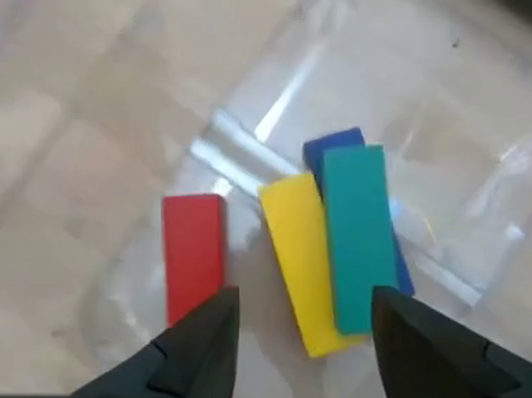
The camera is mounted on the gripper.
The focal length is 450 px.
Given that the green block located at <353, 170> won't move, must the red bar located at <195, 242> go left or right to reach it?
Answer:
right
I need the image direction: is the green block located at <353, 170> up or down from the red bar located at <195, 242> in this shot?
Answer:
up
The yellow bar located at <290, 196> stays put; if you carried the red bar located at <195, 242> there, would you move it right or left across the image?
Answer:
right
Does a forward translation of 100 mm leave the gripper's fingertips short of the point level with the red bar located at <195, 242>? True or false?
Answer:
false
